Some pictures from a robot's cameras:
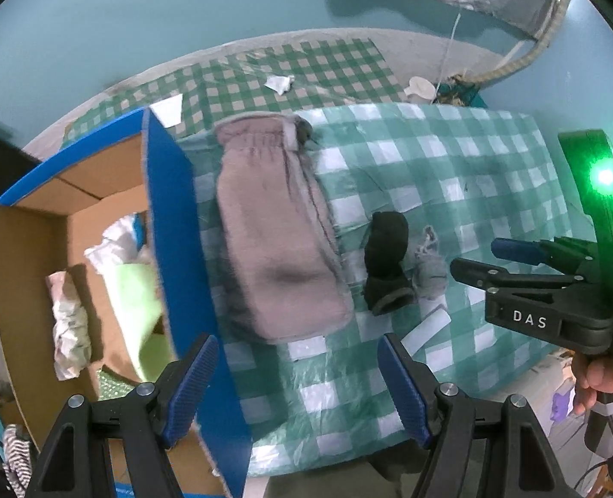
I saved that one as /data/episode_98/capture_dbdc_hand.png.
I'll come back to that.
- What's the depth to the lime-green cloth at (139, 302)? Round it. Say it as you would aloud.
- nineteen centimetres
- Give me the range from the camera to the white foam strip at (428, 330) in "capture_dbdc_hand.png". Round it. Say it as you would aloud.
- twenty-four centimetres
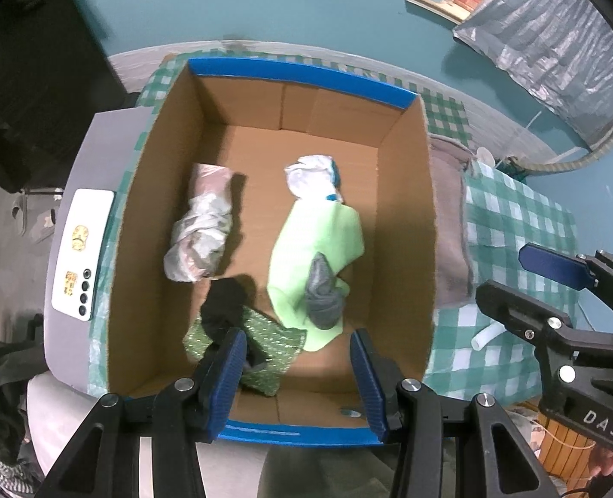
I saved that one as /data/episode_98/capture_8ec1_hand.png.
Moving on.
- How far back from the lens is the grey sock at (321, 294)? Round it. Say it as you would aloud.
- twenty-three centimetres
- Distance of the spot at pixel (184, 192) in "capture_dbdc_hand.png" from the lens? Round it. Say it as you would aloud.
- twenty-one centimetres
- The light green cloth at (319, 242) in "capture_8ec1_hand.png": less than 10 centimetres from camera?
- no
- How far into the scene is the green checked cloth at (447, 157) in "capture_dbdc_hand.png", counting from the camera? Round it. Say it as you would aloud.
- twenty-eight centimetres
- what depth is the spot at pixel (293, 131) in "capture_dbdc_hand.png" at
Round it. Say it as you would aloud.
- nineteen centimetres
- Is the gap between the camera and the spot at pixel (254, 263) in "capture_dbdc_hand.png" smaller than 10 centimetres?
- no
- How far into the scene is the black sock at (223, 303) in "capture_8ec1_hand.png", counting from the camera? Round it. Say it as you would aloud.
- twenty-two centimetres
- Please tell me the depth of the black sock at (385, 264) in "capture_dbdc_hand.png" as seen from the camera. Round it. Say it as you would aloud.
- twenty-three centimetres
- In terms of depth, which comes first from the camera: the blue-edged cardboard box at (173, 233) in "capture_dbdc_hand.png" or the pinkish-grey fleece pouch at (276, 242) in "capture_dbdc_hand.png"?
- the blue-edged cardboard box
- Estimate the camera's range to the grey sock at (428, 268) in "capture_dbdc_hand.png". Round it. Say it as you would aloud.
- twenty-two centimetres
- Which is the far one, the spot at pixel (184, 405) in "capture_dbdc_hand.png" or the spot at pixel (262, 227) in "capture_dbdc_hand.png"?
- the spot at pixel (262, 227) in "capture_dbdc_hand.png"
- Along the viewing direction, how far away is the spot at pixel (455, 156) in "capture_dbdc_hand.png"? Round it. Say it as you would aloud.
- twenty-eight centimetres
